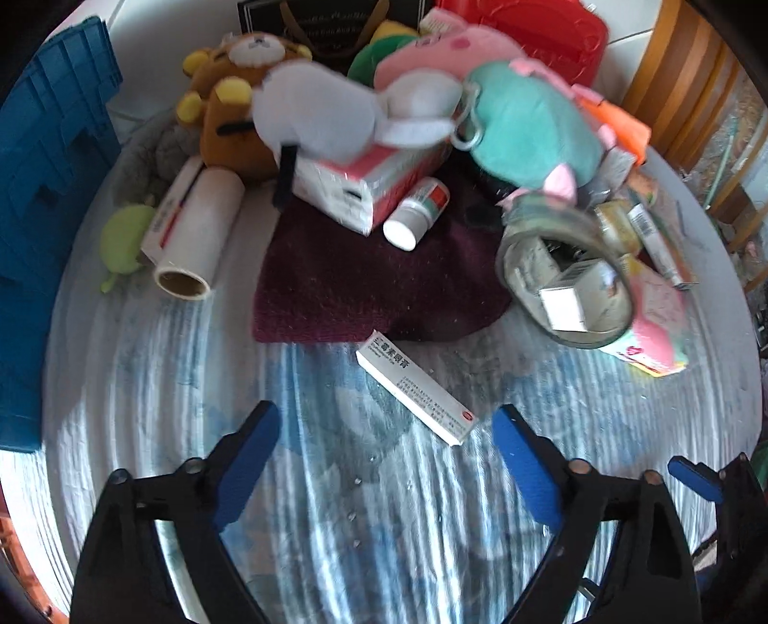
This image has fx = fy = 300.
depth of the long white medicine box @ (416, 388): 17.4cm
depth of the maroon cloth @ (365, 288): 18.4cm
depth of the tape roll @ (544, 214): 15.7cm
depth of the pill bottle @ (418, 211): 19.2cm
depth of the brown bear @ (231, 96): 15.0cm
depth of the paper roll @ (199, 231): 17.7cm
